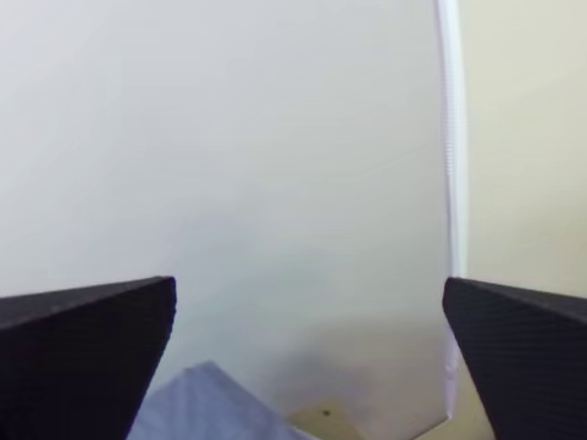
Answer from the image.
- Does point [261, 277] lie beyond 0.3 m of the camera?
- yep
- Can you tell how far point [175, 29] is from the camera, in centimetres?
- 36.6 cm
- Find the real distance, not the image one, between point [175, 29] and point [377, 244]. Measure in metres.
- 0.372 m
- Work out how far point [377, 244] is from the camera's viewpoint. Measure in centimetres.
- 56.2 cm
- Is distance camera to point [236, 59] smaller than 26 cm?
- nope
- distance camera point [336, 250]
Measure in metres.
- 0.537 m
